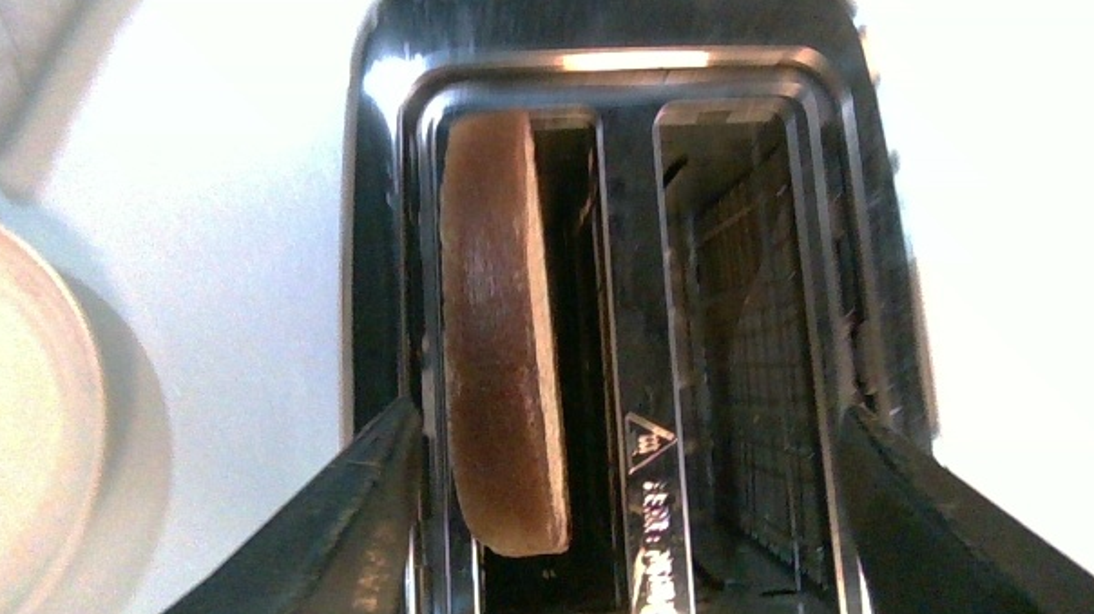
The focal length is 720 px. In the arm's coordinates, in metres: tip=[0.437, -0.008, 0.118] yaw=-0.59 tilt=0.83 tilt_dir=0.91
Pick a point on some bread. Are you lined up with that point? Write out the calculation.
Bread: at (500, 359)
Going straight down, the gripper lands at: (582, 446)
Gap right in the image ≈ -0.018 m
Gap up in the image ≈ 0.016 m
Image right, in the arm's axes = (cos(yaw), sin(yaw)) = (cos(-0.59), sin(-0.59)) = (0.831, -0.556)
Image up, in the arm's axes = (-sin(yaw), cos(yaw)) = (0.556, 0.831)
Move = gap right × image right + gap up × image up = -0.018 × (0.831, -0.556) + 0.016 × (0.556, 0.831) = (-0.006, 0.023) m
Goal = tip + move = (0.437, -0.008) + (-0.006, 0.023) = (0.431, 0.015) m
Length of the move = √((-0.006)² + 0.023²) = 0.024 m
Lined up (within 0.02 m)? 0.024 ≥ 0.02, so no
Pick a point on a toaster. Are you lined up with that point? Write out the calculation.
Toaster: at (633, 76)
Going straight down, the gripper lands at: (582, 446)
Gap right in the image ≈ 0.015 m
Gap up in the image ≈ 0.099 m
Image right, in the arm's axes = (cos(yaw), sin(yaw)) = (cos(-0.59), sin(-0.59)) = (0.831, -0.556)
Image up, in the arm's axes = (-sin(yaw), cos(yaw)) = (0.556, 0.831)
Move = gap right × image right + gap up × image up = 0.015 × (0.831, -0.556) + 0.099 × (0.556, 0.831) = (0.068, 0.074) m
Goal = tip + move = (0.437, -0.008) + (0.068, 0.074) = (0.505, 0.066) m
Length of the move = √(0.068² + 0.074²) = 0.100 m
Lined up (within 0.02 m)? 0.100 ≥ 0.02, so no
